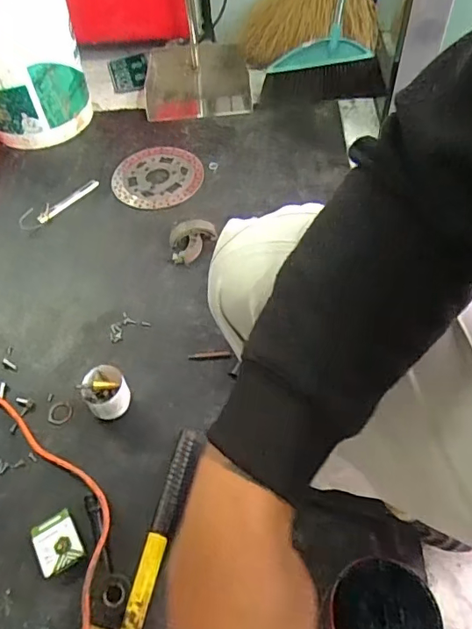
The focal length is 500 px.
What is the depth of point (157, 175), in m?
1.16
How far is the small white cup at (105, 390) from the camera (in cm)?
81.5
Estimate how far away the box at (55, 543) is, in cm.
70.6
